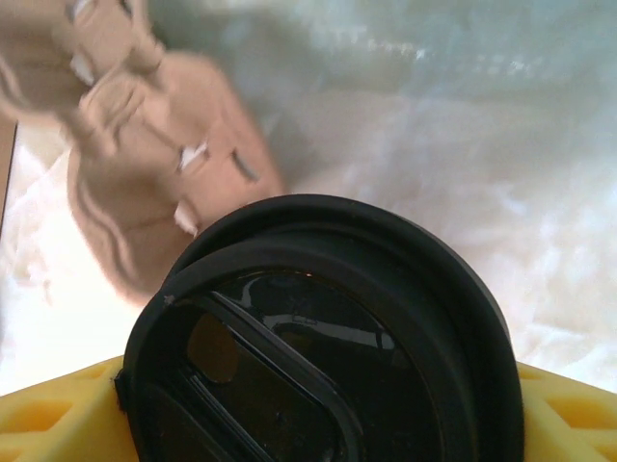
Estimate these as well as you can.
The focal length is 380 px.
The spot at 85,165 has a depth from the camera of 18.2 cm.
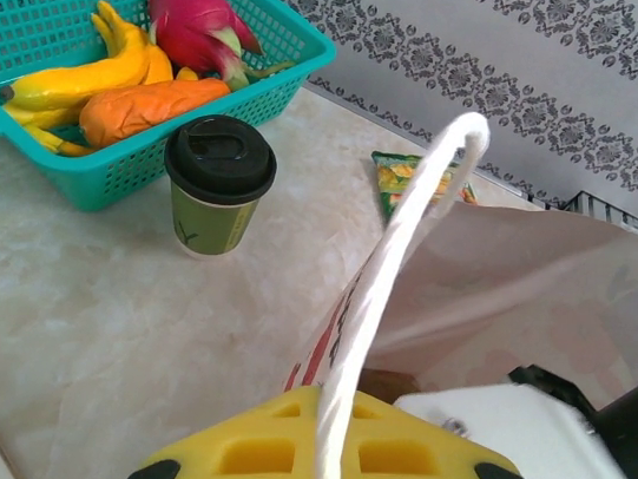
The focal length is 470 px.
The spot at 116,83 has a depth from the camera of 45.1 cm.
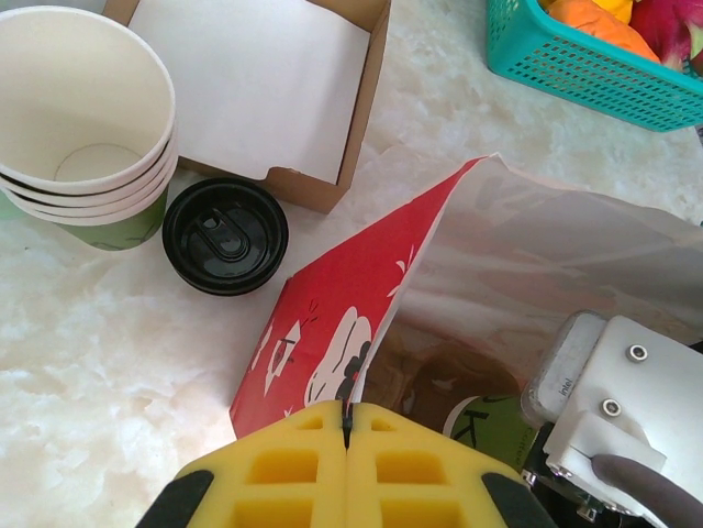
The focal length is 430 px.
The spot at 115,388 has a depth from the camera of 30.2 cm.
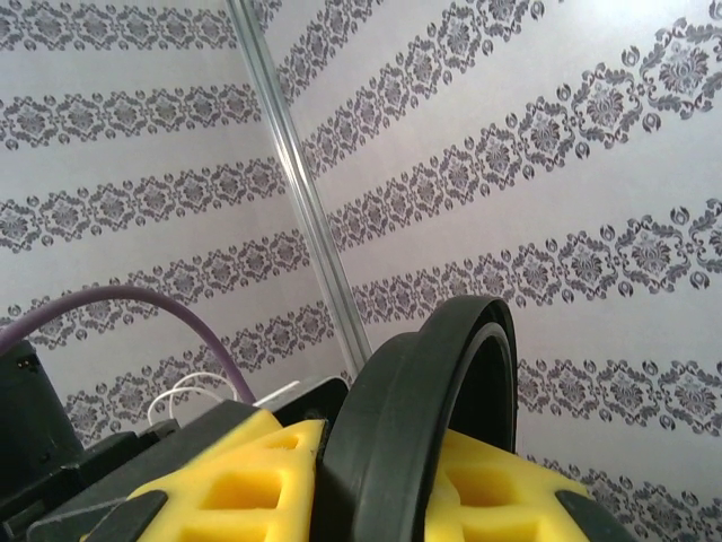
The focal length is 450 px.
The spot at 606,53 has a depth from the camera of 37.2 cm.
